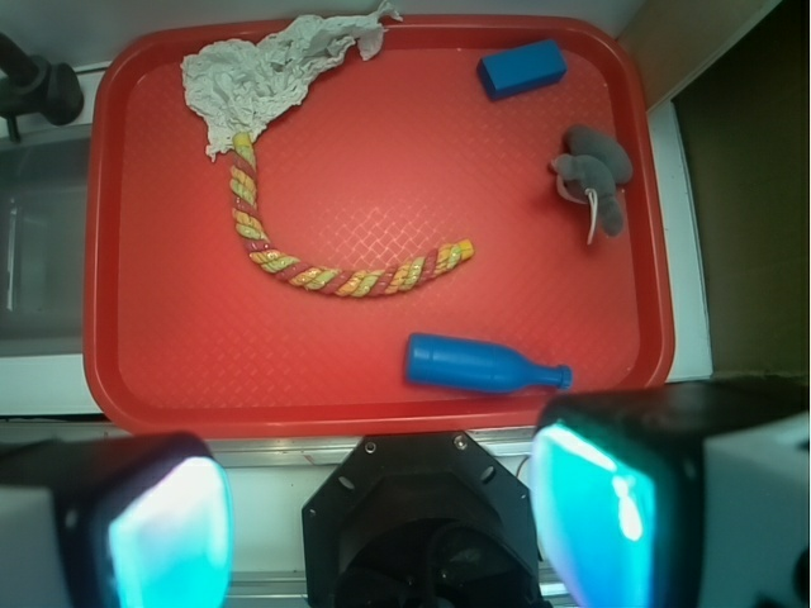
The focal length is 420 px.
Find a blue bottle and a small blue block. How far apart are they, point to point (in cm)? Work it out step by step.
Blue bottle: at (482, 366), depth ≈ 27.0 cm
Small blue block: at (520, 67), depth ≈ 31.3 cm
Gap in the image plane ≈ 22.7 cm
Depth gap = 31.3 - 27.0 = 4.3 cm
Straight-line distance = √(gap in the image plane² + depth gap²) = √(22.7² + 4.3²) = 23.1 cm
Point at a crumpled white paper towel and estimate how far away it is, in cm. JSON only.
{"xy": [259, 70], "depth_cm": 30.3}
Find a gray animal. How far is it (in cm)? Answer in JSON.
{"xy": [597, 172], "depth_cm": 29.0}
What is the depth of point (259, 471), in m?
0.287
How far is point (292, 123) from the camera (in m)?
0.312
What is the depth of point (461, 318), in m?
0.299
